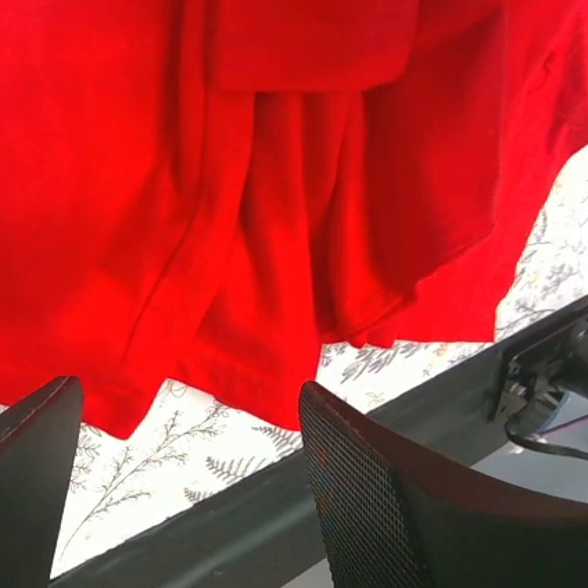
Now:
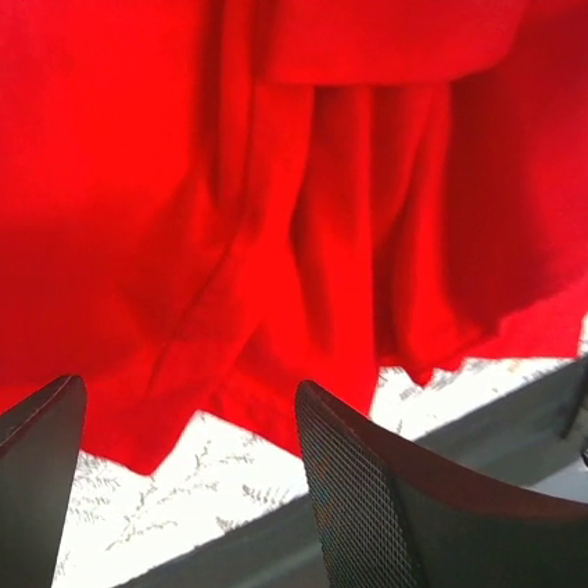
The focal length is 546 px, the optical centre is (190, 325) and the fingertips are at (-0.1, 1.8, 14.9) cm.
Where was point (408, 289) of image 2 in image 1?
[340, 263]
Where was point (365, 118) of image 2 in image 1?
[296, 119]
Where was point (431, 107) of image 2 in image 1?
[349, 112]
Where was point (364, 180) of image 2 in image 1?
[298, 171]
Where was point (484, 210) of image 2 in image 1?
[396, 196]
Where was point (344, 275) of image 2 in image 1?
[286, 251]
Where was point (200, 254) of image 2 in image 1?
[165, 234]
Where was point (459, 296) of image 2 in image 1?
[382, 268]
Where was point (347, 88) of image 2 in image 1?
[280, 94]
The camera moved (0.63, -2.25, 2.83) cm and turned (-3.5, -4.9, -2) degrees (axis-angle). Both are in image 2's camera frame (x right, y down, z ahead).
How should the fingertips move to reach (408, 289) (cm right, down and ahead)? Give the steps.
Match in image 1: (340, 263)
Lens distortion: small
Without the rotation = (340, 263) rotated by (3.5, 4.9, 2) degrees = (396, 233)
Disparity in y = 233 − 289 = -56 px
Pixels from centre = 233 − 325 = -92 px
Depth = (focal length × move down − pixels from centre × move ahead) ÷ disparity = (546 × (-2.25) − (-92) × 2.83) ÷ (-56) = (-1228.5 − (-260.36)) ÷ (-56) = -968.14 ÷ (-56) = 17.3 cm
Right of the camera = (x − centre x) × depth ÷ focal length = (408 − 190) × 17.3 ÷ 546 = 6.9 cm
Down from the camera = (y − centre y) × depth ÷ focal length = (289 − 325) × 17.3 ÷ 546 = -1.1 cm
Offset = (right, down, depth) − fingertips = (6.9, -1.1, 17.3) − (-0.1, 1.8, 14.9) = (7.0, -2.9, 2.4) cm
Between the fingers? no
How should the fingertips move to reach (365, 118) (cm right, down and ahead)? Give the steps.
Match in image 1: (296, 119)
Lens distortion: small
Without the rotation = (296, 119) rotated by (3.5, 4.9, 2) degrees = (357, 80)
Disparity in y = 80 − 118 = -38 px
Pixels from centre = 80 − 325 = -245 px
Depth = (focal length × move down − pixels from centre × move ahead) ÷ disparity = (546 × (-2.25) − (-245) × 2.83) ÷ (-38) = (-1228.5 − (-693.35)) ÷ (-38) = -535.15 ÷ (-38) = 14.1 cm
Right of the camera = (x − centre x) × depth ÷ focal length = (365 − 190) × 14.1 ÷ 546 = 4.5 cm
Down from the camera = (y − centre y) × depth ÷ focal length = (118 − 325) × 14.1 ÷ 546 = -5.3 cm
Offset = (right, down, depth) − fingertips = (4.5, -5.3, 14.1) − (-0.1, 1.8, 14.9) = (4.6, -7.1, -0.8) cm
Between the fingers? no
